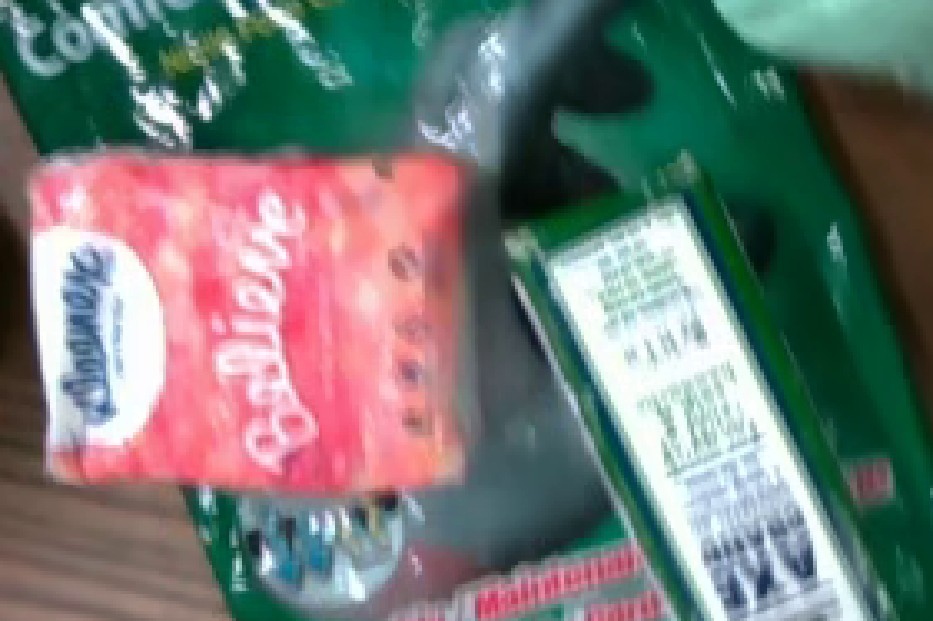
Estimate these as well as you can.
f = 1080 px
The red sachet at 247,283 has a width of 7.0 cm.
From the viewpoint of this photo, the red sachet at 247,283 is 17.2 cm away.
